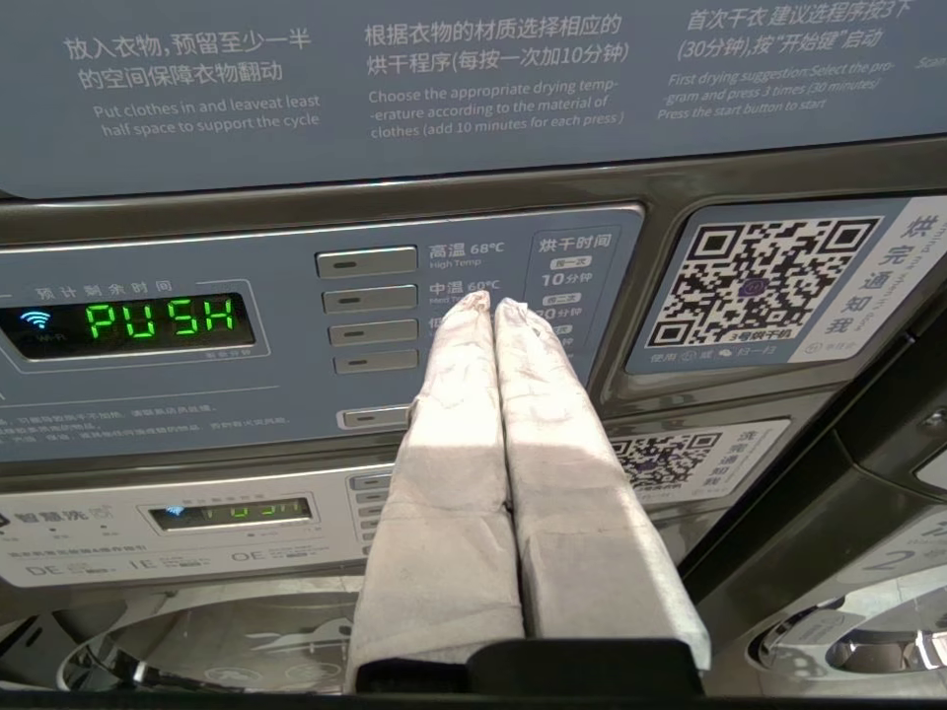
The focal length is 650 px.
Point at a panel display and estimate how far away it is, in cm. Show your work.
Position in the image: (161, 320)
Endpoints: (4, 335), (249, 318)
Span in pixels = sqrt((249 - 4)^2 + (335 - 318)^2) = 246 px
Actual span ≈ 7.0 cm
Depth = focal length * actual span / span in pixels = 650 * 7.0 / 246 = 18.5 cm
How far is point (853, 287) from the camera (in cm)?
23.2
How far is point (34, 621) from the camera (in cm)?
46.1
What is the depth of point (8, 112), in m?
0.136
